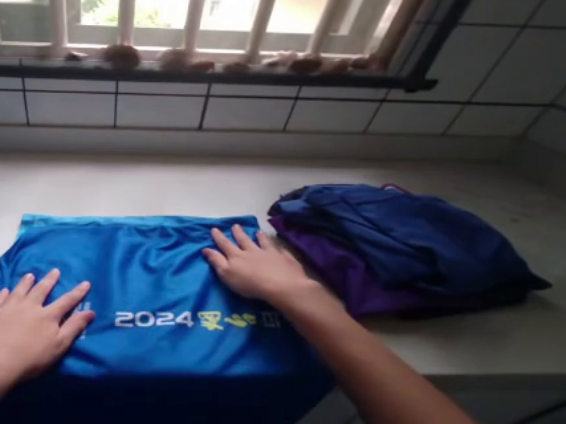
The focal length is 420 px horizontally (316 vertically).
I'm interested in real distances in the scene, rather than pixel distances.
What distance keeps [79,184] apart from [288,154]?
0.40m

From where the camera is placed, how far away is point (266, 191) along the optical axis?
74.7 centimetres

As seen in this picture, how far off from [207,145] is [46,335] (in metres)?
0.56

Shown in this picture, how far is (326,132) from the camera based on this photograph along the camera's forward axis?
2.732ft

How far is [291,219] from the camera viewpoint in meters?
0.55

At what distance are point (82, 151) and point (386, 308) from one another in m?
0.57

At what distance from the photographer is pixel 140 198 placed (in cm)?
65.6

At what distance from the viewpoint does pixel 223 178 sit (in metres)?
0.75

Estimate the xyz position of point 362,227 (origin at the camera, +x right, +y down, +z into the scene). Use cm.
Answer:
(7.8, 2.2, 51.5)

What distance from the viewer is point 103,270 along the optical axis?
0.42m

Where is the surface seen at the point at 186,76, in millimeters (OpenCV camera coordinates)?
(-147, -284, 655)

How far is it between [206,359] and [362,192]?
0.33 metres

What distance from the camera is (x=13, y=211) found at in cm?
53.2

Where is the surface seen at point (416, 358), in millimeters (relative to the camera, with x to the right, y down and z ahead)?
(114, 181, 456)

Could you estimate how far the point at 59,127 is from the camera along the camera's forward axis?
635 millimetres

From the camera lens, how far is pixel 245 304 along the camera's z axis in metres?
0.44
